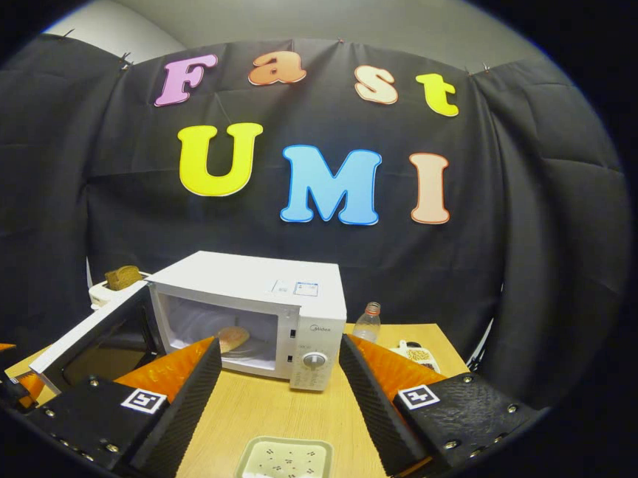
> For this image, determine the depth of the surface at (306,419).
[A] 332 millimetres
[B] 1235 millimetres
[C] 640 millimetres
A
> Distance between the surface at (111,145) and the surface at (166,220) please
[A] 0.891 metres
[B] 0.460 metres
B
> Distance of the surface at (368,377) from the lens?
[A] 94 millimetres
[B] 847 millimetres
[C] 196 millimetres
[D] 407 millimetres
A
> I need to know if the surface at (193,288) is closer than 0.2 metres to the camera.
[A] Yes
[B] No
B
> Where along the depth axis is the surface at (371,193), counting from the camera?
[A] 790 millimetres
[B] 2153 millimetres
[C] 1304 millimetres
A
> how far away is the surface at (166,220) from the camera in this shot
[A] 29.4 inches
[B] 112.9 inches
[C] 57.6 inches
A
